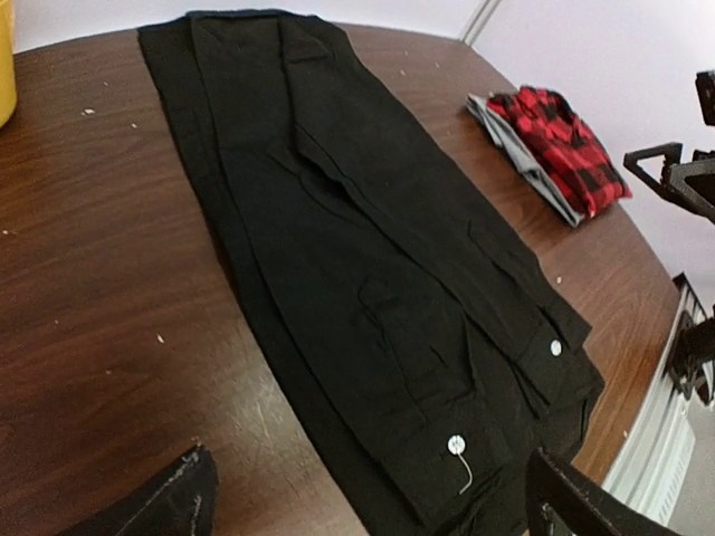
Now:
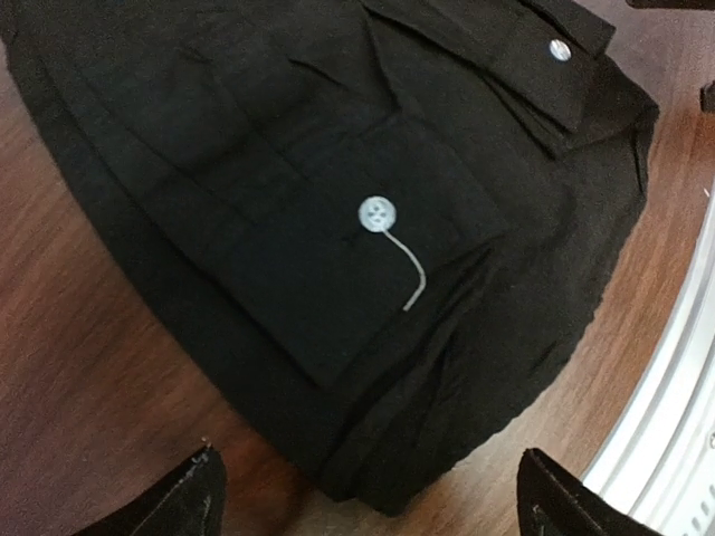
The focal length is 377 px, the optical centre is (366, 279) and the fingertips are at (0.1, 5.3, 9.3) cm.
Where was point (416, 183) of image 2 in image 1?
[476, 432]
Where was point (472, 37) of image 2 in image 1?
[512, 340]
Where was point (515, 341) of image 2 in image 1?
[505, 515]
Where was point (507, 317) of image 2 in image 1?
[503, 502]
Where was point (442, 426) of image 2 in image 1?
out of view
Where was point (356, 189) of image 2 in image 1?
[450, 431]
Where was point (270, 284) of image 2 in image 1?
[405, 472]
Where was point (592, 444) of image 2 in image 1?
out of view
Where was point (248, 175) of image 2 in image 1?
[400, 411]
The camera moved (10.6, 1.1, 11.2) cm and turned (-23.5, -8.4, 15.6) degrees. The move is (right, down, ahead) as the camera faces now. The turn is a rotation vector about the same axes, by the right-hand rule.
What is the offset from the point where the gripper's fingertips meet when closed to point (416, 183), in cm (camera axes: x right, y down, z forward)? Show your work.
In image 1: (476, 432)
Lens distortion: too large to triangulate
Depth by eye: about 12.9 cm
Right of the camera = (x - centre x) * depth / focal length = (416 - 366) * 12.9 / 377 = 1.7 cm
Down from the camera = (y - centre y) * depth / focal length = (183 - 279) * 12.9 / 377 = -3.3 cm
Offset = (right, down, depth) - fingertips = (1.7, -3.3, 12.9) - (0.1, 5.3, 9.3) = (1.6, -8.6, 3.6) cm
Between the fingers? no
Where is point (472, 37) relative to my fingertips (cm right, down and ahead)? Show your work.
In image 1: (512, 340)
Lens distortion: large, but it mostly cancels out here
Corrected for the turn = (512, 340) rotated by (23.5, 8.4, -15.6) degrees = (578, 127)
Disparity in x = 578 - 472 = 106 px
Pixels from centre = 578 - 366 = 212 px
Depth = (focal length * move right - pixels from centre * move ahead) / disparity = (377 * 10.6 - 212 * 11.2) / 106 = (3996.2 - 2374.4) / 106 = 1621.8 / 106 = 15.3 cm
Right of the camera: about 5.2 cm
Down from the camera: about -11.8 cm
Offset = (right, down, depth) - fingertips = (5.2, -11.8, 15.3) - (0.1, 5.3, 9.3) = (5.1, -17.1, 6.0) cm
Between the fingers? no
